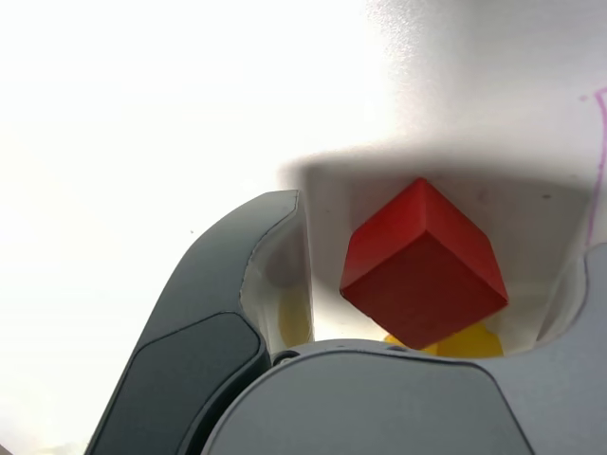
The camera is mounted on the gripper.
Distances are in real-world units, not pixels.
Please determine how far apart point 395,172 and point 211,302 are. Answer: Roughly 0.094 metres in a straight line.
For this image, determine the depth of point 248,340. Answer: Its depth is about 0.069 metres.
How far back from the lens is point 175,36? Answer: Around 0.133 metres.
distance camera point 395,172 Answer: The camera is 0.144 metres from point 395,172.
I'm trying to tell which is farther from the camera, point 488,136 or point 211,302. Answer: point 488,136
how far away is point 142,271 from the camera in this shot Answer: That's 0.210 metres.
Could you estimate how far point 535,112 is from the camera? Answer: 0.122 metres, roughly.
